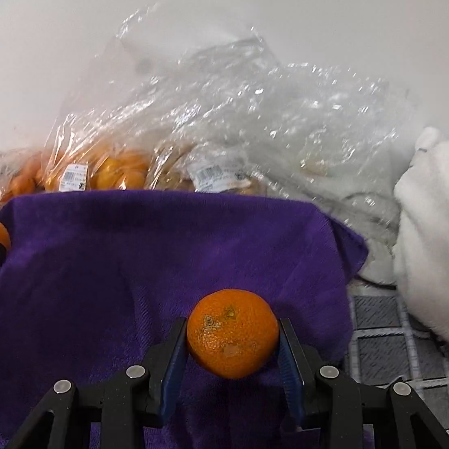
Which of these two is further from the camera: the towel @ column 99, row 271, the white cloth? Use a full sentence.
Comparing how far the towel @ column 99, row 271 and the white cloth are from the camera, the farther is the towel.
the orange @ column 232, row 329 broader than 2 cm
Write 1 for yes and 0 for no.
1
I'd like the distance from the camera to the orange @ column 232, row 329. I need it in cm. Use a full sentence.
The distance from the camera to the orange @ column 232, row 329 is 9.9 cm.
